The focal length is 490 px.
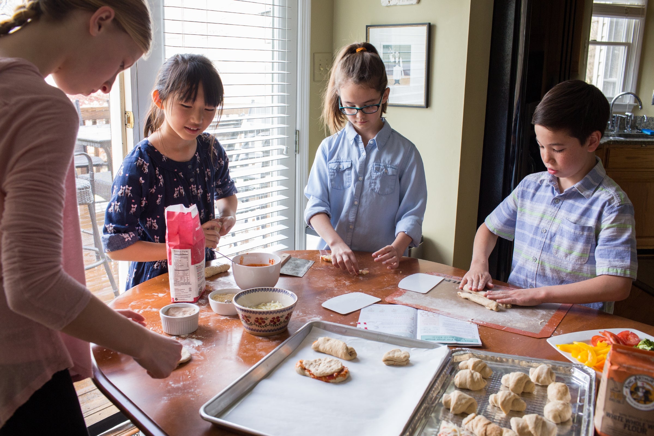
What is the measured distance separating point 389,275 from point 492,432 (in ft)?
2.61

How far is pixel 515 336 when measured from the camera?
1.17 meters

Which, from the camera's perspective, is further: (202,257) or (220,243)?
(220,243)

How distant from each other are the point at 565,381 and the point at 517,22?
7.48ft

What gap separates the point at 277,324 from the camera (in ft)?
3.73

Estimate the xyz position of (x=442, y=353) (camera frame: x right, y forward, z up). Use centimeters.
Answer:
(25, 105, -29)

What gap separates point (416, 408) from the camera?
86 centimetres

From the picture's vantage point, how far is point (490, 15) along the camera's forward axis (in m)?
2.72

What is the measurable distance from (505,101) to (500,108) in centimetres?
4

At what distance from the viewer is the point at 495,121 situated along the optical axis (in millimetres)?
2838

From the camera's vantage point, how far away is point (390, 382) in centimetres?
97

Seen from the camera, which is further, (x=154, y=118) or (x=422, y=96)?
(x=422, y=96)

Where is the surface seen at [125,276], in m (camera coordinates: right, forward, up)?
(-1.03, 2.48, -0.30)

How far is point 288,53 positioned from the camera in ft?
9.51

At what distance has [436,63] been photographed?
2.74 meters

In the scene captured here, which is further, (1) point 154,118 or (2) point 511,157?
(2) point 511,157

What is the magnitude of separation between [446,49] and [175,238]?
2.03 metres

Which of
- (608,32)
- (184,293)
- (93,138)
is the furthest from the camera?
(608,32)

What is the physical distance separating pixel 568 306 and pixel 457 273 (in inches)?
14.3

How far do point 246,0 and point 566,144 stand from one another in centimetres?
184

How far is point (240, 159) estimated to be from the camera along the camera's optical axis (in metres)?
2.76

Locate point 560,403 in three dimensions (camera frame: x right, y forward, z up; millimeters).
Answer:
(414, 866, -330)

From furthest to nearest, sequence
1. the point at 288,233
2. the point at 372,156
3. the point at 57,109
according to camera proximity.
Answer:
the point at 288,233, the point at 372,156, the point at 57,109
